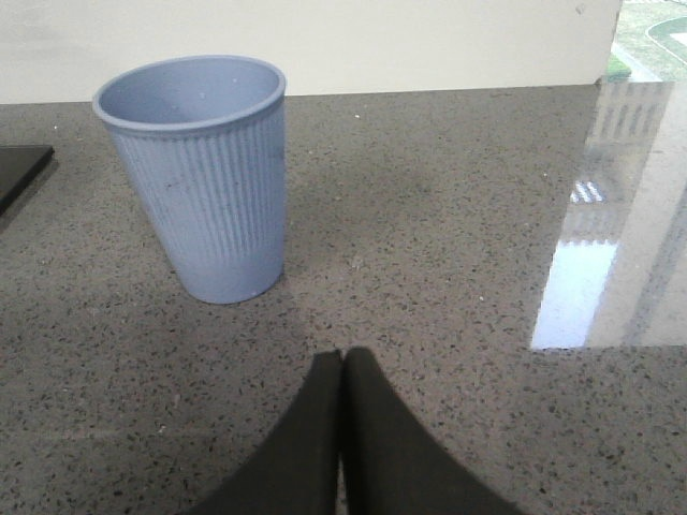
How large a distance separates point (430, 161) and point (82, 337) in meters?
0.26

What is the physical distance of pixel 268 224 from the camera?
9.95 inches

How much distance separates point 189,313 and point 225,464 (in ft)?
0.29

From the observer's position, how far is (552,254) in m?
0.30

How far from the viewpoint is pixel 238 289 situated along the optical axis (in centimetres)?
26.8

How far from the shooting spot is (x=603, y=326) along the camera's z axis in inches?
10.11

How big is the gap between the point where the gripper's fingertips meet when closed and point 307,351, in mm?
134

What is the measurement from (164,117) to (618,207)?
0.28 metres

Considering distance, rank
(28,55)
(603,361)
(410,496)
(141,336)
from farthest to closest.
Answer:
(28,55) → (141,336) → (603,361) → (410,496)

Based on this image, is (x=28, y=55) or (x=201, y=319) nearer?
(x=201, y=319)

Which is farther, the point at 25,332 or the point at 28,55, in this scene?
the point at 28,55

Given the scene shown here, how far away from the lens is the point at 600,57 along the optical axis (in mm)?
475

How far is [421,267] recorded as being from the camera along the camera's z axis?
294 millimetres

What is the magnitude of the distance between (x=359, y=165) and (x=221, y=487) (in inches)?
13.21

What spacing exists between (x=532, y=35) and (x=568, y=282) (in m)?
0.28

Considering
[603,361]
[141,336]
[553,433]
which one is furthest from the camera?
[141,336]

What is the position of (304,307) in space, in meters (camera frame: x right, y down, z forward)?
(-0.022, 0.032, 0.272)

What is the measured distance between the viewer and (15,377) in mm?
243

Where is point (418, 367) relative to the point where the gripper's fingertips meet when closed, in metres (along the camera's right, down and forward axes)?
(0.031, 0.023, 0.123)

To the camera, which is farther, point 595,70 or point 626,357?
point 595,70

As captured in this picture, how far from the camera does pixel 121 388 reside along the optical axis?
0.773ft

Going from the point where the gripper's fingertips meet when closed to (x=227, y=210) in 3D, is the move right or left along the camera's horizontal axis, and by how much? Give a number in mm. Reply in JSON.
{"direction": "left", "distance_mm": 54}

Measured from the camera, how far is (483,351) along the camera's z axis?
246mm

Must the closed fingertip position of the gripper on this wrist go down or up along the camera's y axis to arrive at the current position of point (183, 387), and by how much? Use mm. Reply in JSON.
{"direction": "down", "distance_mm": 31}

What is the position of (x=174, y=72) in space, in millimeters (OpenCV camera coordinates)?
(-85, -86, 261)

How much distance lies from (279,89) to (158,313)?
13.1 cm

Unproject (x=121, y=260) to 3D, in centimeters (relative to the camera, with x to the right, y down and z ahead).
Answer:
(-13.2, 0.8, 30.9)
